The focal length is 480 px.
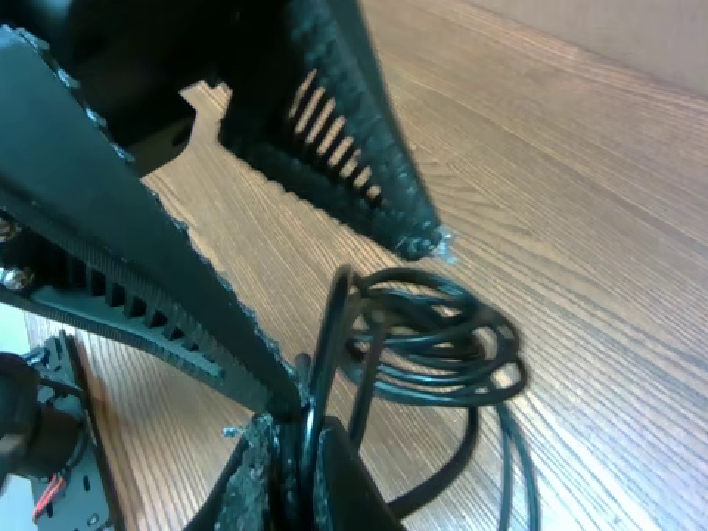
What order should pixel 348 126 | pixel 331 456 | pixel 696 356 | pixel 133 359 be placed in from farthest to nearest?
pixel 133 359, pixel 696 356, pixel 348 126, pixel 331 456

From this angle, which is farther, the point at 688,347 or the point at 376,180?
the point at 688,347

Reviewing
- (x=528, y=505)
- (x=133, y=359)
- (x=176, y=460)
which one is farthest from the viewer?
(x=133, y=359)

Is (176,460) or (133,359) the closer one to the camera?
(176,460)

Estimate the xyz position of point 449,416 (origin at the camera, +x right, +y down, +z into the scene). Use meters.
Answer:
(0.081, 0.131, 0.424)

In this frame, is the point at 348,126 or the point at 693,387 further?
the point at 693,387

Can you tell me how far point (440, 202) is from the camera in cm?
55.6

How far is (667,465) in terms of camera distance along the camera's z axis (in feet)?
1.23

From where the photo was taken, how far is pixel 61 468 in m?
0.44

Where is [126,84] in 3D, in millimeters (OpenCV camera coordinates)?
(-53, -42, 106)

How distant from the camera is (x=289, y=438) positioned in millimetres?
81

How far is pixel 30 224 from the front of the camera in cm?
7.0

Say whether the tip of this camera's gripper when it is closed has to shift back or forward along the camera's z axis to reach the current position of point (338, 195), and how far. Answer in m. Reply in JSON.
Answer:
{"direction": "forward", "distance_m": 0.040}

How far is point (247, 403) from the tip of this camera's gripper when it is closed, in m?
0.01

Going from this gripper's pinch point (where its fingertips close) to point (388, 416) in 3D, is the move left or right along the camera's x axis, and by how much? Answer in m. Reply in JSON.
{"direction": "right", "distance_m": 0.039}

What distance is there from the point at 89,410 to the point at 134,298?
1.602 ft

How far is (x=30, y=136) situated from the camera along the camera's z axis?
0.06 metres

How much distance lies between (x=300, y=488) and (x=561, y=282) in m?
0.45

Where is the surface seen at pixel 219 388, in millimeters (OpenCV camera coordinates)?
(-28, 26, 98)

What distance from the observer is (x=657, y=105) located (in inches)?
22.30

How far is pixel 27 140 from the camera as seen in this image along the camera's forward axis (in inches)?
2.48

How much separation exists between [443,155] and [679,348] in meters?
0.31

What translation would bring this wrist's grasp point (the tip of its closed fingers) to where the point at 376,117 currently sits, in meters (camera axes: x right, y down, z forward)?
(0.014, -0.069, 0.018)

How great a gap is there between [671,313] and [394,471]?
0.898ft

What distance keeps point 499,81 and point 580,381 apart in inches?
16.02

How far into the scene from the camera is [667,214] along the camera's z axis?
0.49 m

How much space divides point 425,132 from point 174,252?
586 mm
